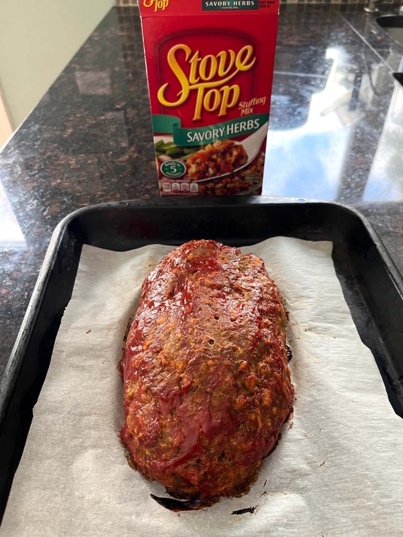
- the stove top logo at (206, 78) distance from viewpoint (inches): 23
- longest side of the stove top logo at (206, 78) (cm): 10
